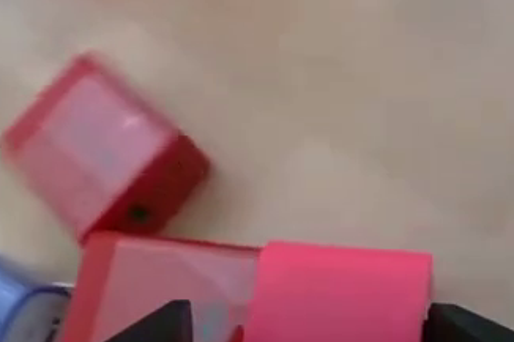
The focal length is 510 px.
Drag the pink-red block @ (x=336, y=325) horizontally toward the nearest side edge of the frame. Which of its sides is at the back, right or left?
Left.
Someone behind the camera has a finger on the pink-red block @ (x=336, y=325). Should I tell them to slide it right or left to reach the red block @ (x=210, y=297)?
Left.
